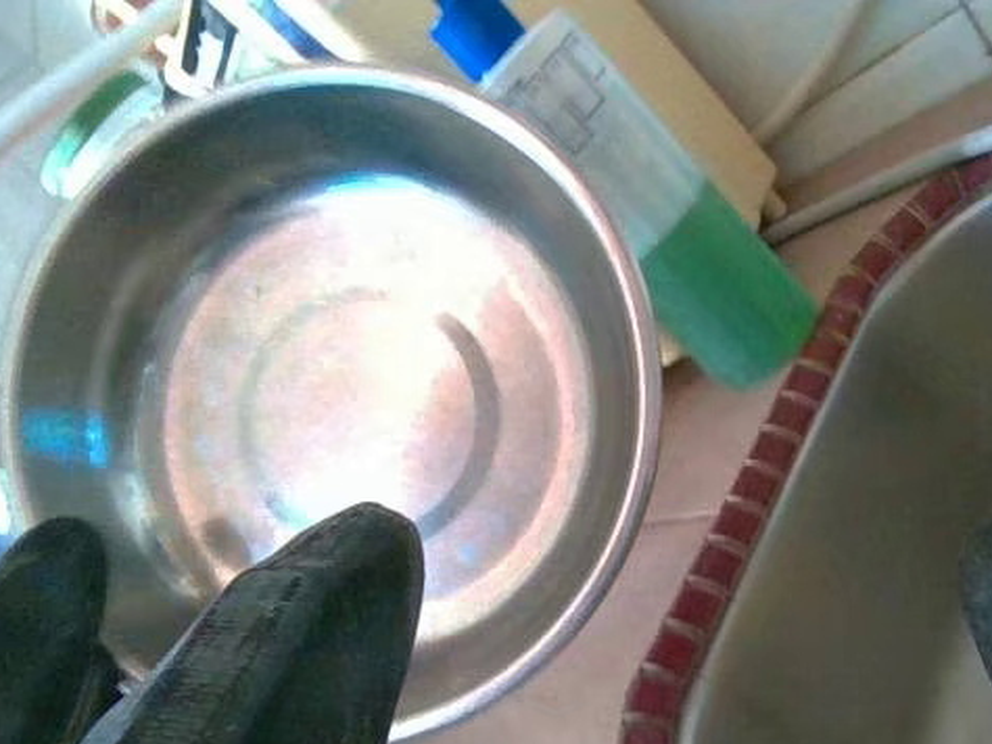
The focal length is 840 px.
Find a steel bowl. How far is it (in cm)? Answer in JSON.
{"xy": [343, 291], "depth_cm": 22.6}
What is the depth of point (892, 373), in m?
0.377
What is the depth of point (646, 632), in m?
0.323
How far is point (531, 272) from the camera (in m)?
0.220
